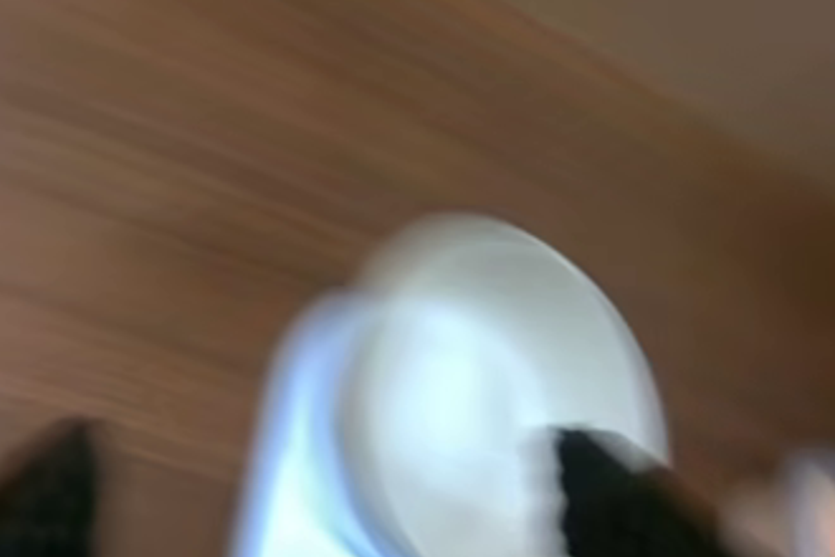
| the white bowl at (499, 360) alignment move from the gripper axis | 8.2 cm right; 20.8 cm down |
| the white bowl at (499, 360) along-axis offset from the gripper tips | 28.0 cm |
